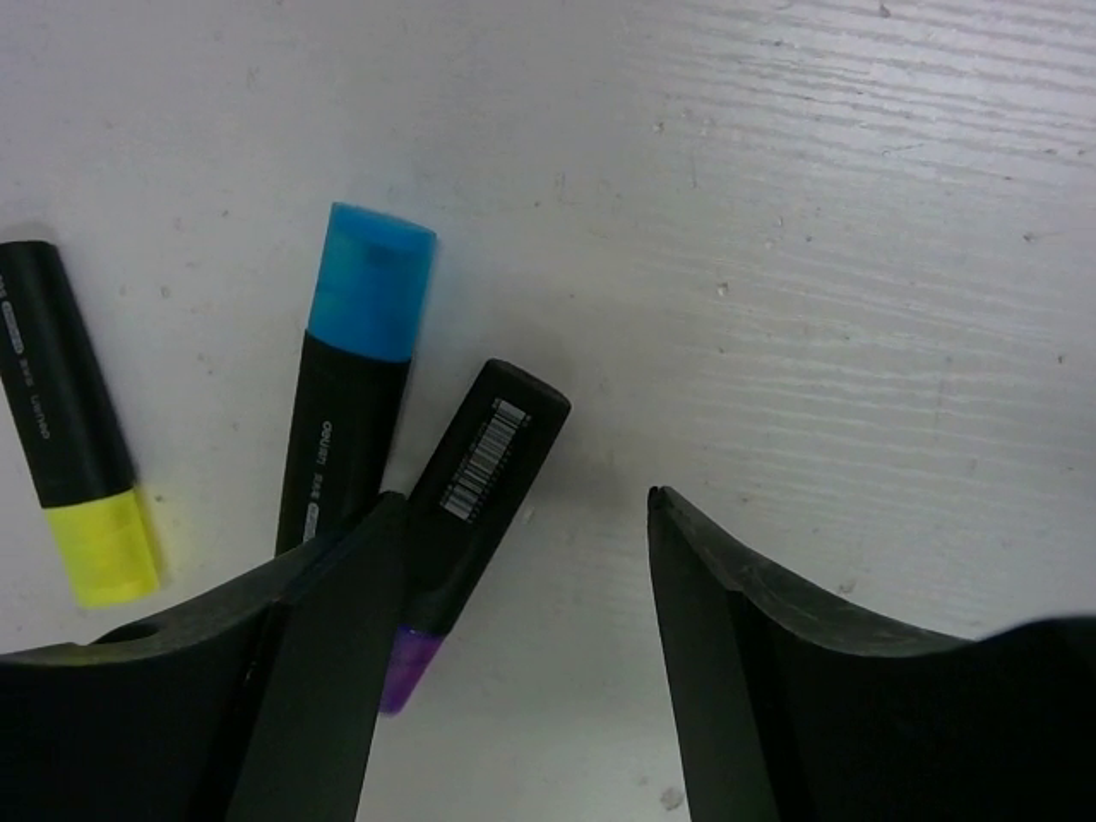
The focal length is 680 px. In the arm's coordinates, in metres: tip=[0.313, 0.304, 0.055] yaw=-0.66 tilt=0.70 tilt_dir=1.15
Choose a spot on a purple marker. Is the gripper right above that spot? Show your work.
Purple marker: at (471, 488)
Going straight down, the gripper lands at: (546, 477)
Error right in the picture ≈ -0.018 m
Error up in the picture ≈ -0.001 m
Picture right, in the arm's axes = (cos(yaw), sin(yaw)) = (cos(-0.66), sin(-0.66)) = (0.790, -0.613)
Picture up, in the arm's axes = (-sin(yaw), cos(yaw)) = (0.613, 0.790)
Move = error right × picture right + error up × picture up = -0.018 × (0.790, -0.613) + (-0.001) × (0.613, 0.790) = (-0.015, 0.010) m
Target = tip + move = (0.313, 0.304) + (-0.015, 0.010) = (0.298, 0.314) m
Distance to move = √((-0.015)² + 0.010²) = 0.018 m
Lined up (within 0.02 m)? 0.018 < 0.02, so yes
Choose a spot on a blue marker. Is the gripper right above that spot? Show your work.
Blue marker: at (351, 386)
Going straight down, the gripper lands at: (546, 477)
Error right in the picture ≈ -0.045 m
Error up in the picture ≈ 0.024 m
Picture right, in the arm's axes = (cos(yaw), sin(yaw)) = (cos(-0.66), sin(-0.66)) = (0.790, -0.613)
Picture up, in the arm's axes = (-sin(yaw), cos(yaw)) = (0.613, 0.790)
Move = error right × picture right + error up × picture up = -0.045 × (0.790, -0.613) + 0.024 × (0.613, 0.790) = (-0.021, 0.047) m
Target = tip + move = (0.313, 0.304) + (-0.021, 0.047) = (0.292, 0.351) m
Distance to move = √((-0.021)² + 0.047²) = 0.051 m
Lined up (within 0.02 m)? 0.051 ≥ 0.02, so no
